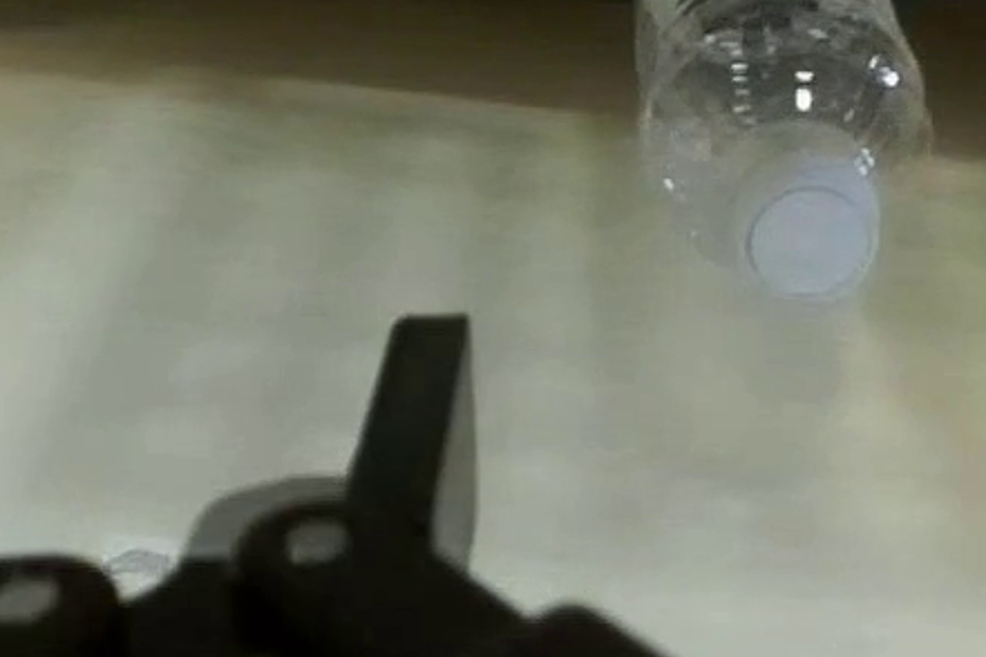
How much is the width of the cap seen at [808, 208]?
28 mm.
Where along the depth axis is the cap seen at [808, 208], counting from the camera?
315 mm.
